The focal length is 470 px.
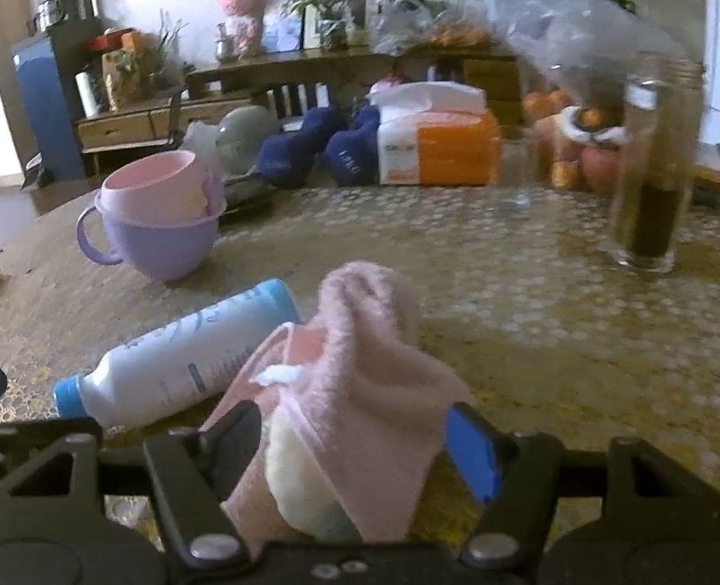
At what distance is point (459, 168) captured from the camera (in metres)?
0.488

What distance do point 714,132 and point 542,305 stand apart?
5.231ft

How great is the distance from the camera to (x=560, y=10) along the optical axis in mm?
349

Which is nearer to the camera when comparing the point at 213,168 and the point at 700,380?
the point at 700,380

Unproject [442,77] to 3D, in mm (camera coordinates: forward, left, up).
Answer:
(1581, -300, 789)

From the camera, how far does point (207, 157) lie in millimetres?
574

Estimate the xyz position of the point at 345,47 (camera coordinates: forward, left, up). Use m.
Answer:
(1.707, 0.056, 0.979)

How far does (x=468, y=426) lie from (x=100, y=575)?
0.278 ft

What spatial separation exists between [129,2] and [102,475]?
2705 millimetres

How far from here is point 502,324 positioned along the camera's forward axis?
312 mm

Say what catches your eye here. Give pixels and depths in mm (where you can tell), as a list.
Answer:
- cloth [367, 350]
- bottle [189, 357]: 246 mm

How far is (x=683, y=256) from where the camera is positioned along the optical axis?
360 mm

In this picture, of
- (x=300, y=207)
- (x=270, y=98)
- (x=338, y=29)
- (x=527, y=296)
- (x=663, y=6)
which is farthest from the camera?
(x=270, y=98)

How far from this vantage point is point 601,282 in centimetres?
34.2

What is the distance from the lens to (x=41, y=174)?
2.297 meters

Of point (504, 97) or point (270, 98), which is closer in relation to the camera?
point (504, 97)

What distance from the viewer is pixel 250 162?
56.2cm

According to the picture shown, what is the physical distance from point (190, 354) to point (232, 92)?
1.870 metres
